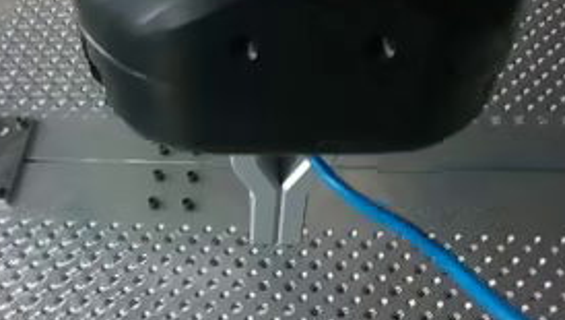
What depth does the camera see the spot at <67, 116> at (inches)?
I'd estimate 23.4in.
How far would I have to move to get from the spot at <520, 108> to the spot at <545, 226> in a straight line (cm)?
roughly 12.6cm
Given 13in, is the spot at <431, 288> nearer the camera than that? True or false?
false
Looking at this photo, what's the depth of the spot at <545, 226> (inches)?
Roughly 20.2in from the viewpoint.
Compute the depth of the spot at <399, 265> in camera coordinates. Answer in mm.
I'd say 491mm.
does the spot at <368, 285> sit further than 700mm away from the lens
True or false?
false
